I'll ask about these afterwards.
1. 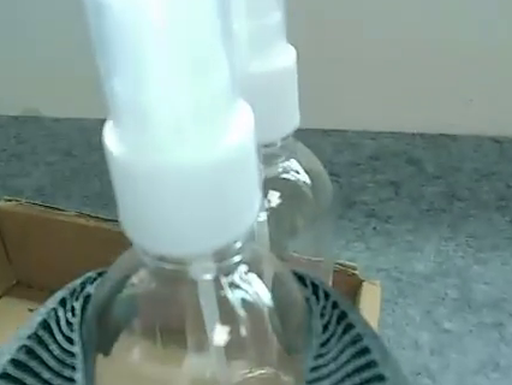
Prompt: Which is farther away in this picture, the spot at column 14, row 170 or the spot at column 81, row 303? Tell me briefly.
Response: The spot at column 14, row 170 is further.

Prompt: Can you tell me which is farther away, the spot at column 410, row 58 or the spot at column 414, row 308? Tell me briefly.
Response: The spot at column 410, row 58 is further.

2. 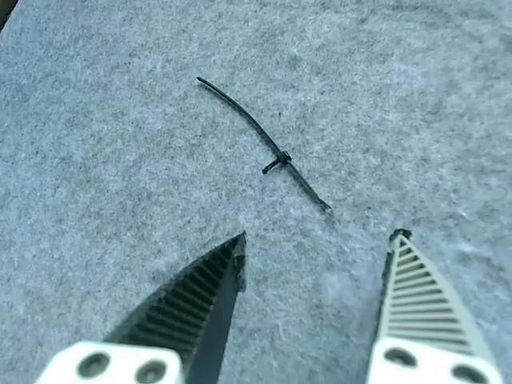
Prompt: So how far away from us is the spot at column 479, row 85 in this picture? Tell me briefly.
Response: The depth is 139mm.

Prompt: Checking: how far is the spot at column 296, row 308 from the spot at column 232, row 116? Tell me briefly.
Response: Roughly 99mm.

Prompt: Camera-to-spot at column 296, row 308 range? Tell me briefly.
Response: Approximately 142mm.

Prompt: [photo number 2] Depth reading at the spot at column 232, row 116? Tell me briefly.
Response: Roughly 185mm from the viewpoint.

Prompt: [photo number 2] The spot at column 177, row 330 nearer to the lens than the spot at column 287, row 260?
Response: yes

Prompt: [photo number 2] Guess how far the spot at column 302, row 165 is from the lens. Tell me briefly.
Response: Depth: 160mm.

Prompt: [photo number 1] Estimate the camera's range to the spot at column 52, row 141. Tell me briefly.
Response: 335mm or so.

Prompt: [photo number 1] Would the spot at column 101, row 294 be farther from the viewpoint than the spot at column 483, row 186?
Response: no

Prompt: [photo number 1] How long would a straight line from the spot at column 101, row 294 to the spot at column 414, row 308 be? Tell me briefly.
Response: About 153mm, straight-line.

